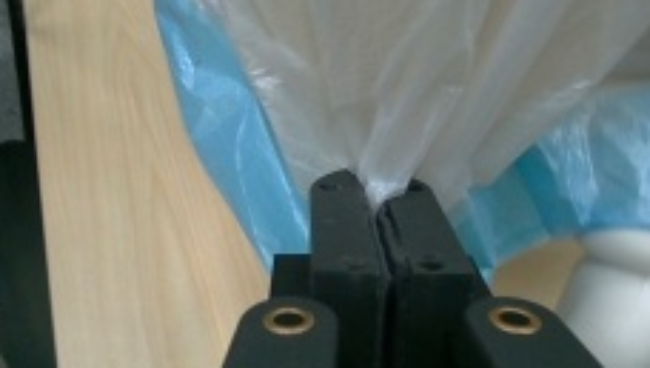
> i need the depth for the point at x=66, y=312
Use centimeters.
31.8 cm or so.
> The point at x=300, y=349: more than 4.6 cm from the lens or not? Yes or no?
Yes
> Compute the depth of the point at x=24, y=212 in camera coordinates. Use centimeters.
42.0 cm or so.
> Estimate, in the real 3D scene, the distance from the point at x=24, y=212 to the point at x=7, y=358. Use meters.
Looks like 0.112 m.
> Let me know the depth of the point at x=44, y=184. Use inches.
The depth is 14.5 in.
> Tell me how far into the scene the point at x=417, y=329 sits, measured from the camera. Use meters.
Roughly 0.082 m.
